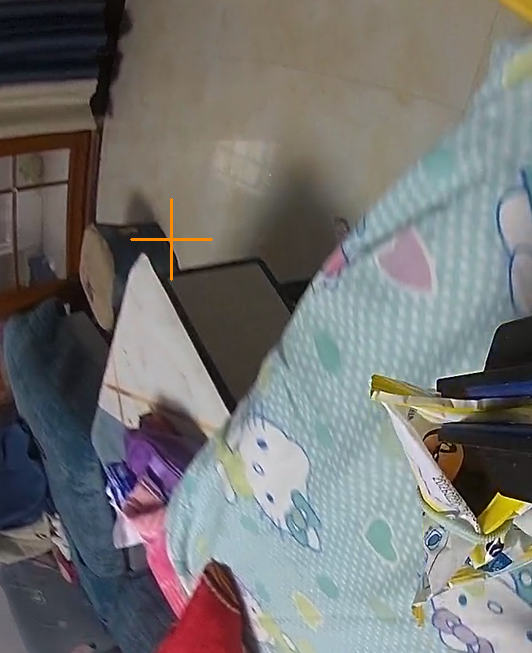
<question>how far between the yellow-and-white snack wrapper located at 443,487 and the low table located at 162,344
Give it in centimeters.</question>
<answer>66.5</answer>
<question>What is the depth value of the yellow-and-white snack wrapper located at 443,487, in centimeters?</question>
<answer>12.0</answer>
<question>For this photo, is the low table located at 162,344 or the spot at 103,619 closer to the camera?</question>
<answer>low table located at 162,344</answer>
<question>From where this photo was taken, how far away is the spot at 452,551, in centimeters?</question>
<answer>13.2</answer>
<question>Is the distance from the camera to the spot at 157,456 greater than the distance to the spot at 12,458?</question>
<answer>nope</answer>
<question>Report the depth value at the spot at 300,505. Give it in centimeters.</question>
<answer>30.0</answer>
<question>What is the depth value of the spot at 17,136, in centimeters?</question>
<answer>173.2</answer>
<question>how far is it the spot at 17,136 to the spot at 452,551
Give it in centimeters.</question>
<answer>213.4</answer>
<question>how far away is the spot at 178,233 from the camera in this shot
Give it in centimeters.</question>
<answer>148.3</answer>
